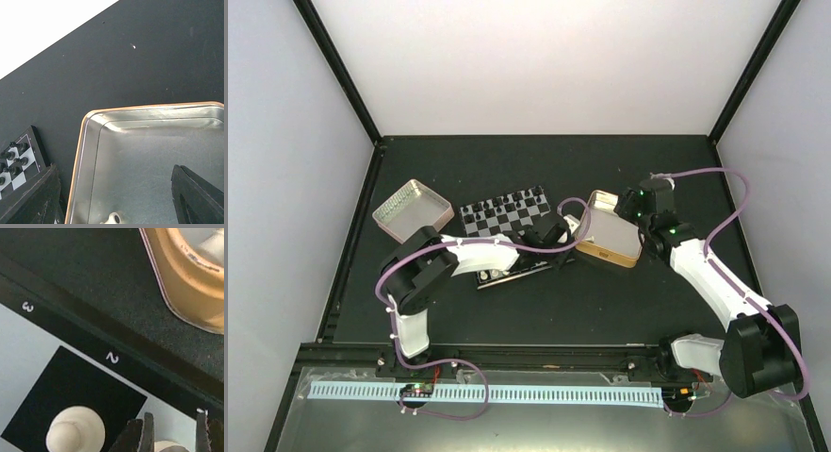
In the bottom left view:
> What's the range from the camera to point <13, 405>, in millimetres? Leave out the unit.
125
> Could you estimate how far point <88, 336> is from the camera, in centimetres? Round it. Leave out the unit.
13
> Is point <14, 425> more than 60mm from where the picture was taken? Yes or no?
yes
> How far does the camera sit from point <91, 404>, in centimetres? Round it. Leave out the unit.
12
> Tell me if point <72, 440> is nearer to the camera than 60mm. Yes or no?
no
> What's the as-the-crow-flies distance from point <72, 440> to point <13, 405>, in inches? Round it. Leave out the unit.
1
